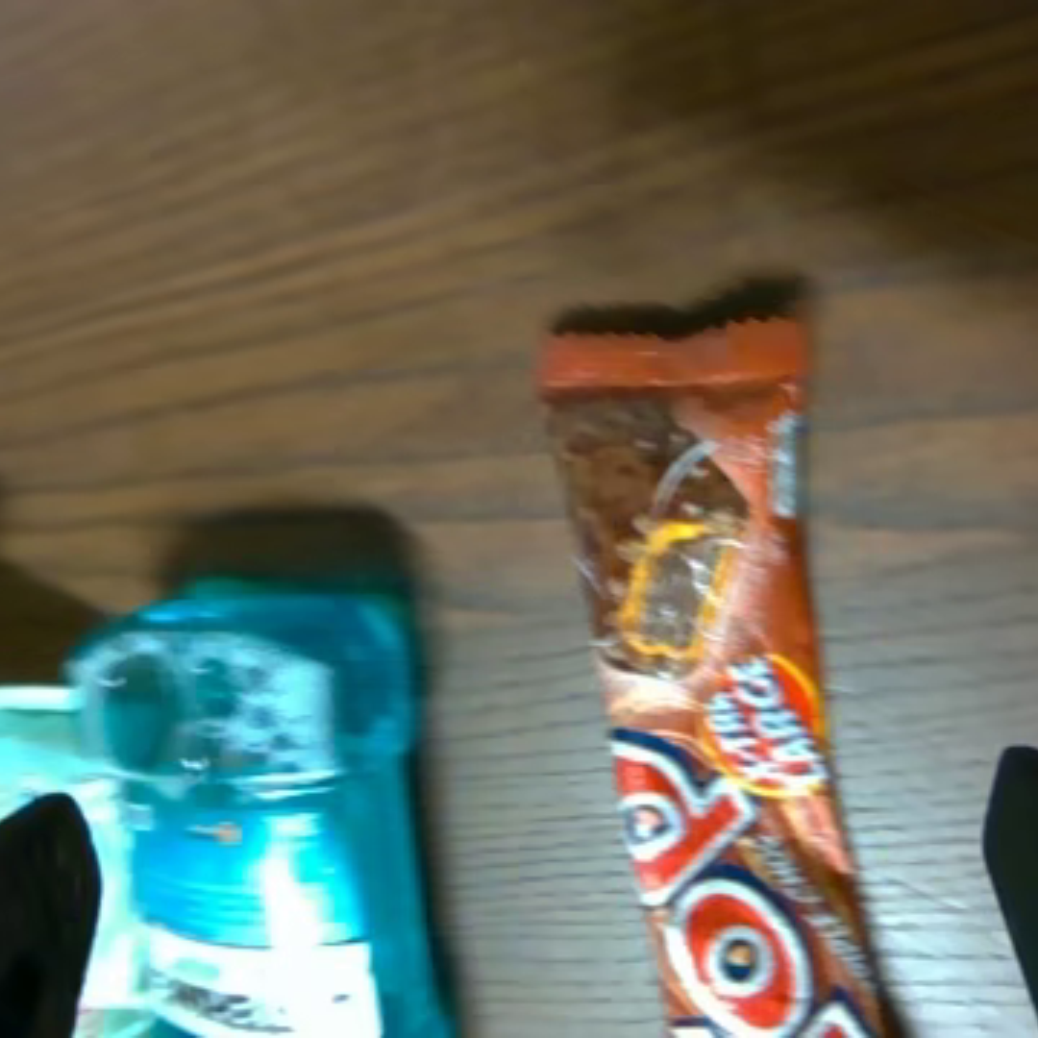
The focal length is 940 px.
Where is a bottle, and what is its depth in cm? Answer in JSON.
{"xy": [246, 681], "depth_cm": 18.9}
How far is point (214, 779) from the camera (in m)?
0.194
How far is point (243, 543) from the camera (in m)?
0.223
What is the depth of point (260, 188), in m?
0.205
